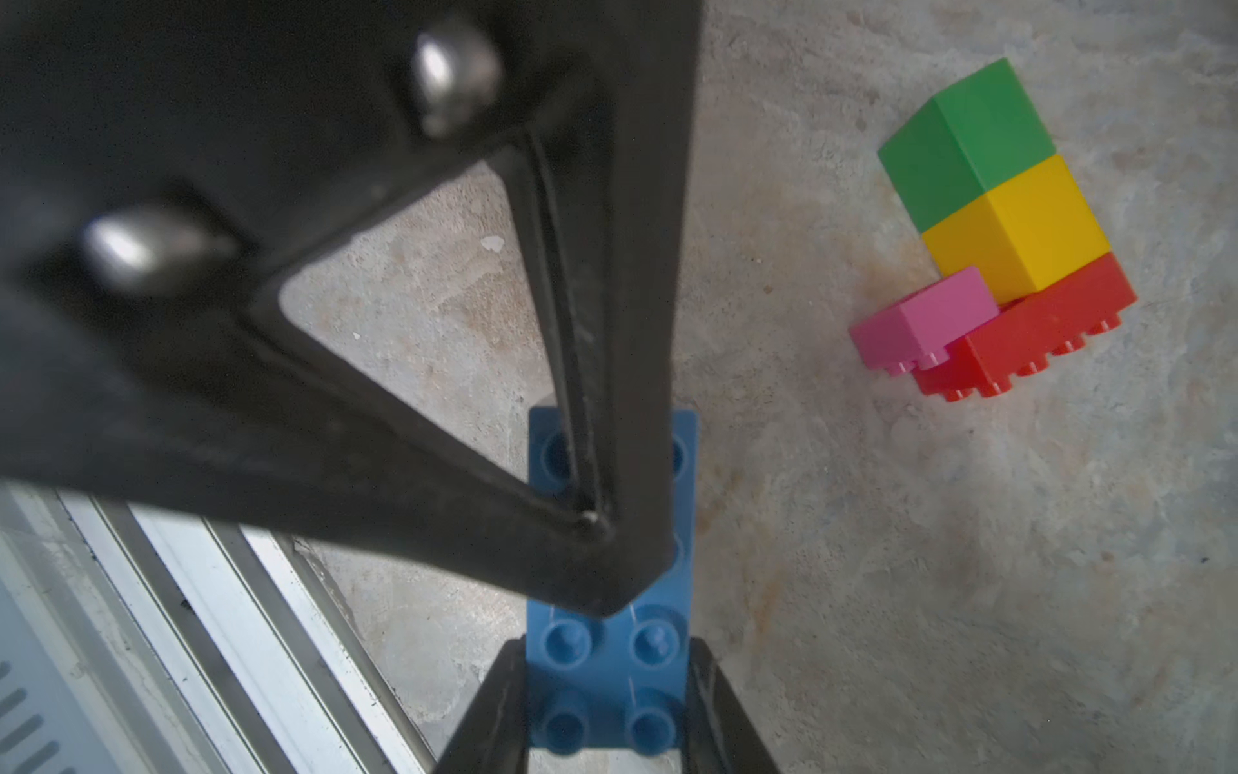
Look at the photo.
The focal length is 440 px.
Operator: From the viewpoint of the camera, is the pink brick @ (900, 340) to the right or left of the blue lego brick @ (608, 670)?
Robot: right
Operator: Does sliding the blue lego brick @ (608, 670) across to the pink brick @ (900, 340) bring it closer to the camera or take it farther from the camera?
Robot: farther
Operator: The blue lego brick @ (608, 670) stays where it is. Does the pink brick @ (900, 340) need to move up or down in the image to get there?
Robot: down
